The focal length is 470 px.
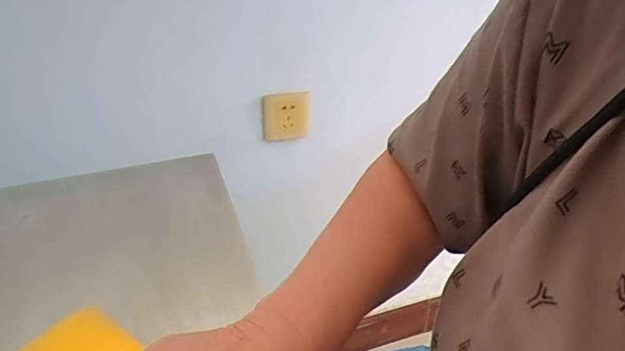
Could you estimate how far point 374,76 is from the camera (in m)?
0.89

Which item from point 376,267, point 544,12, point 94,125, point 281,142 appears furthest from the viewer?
point 281,142

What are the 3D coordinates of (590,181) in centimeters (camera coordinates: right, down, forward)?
(11.4, 0.3, 19.2)

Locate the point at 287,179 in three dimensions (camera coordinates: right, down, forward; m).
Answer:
(-0.047, 0.008, 0.881)

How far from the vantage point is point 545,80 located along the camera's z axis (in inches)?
8.72

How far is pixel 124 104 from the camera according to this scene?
0.58m

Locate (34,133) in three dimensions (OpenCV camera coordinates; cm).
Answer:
(-34.9, -5.3, 59.1)

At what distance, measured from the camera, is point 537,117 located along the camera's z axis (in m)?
0.23

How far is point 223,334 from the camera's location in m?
0.26

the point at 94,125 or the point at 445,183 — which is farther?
the point at 94,125

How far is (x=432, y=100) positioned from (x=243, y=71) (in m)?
0.40

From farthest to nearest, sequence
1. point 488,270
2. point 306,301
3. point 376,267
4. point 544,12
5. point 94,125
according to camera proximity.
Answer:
point 94,125, point 376,267, point 306,301, point 488,270, point 544,12

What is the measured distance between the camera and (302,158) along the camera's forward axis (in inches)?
34.83

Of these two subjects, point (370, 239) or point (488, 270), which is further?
point (370, 239)

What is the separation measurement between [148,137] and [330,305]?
0.50 meters

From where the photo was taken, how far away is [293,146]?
2.866 feet

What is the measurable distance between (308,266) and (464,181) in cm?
11.6

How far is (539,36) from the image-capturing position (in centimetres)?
21.9

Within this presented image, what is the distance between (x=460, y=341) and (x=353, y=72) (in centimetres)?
64.7

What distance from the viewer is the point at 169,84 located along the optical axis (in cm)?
56.7

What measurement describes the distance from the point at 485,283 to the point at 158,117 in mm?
518

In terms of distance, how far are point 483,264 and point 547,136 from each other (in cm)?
8.0

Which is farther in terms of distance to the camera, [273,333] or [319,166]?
[319,166]
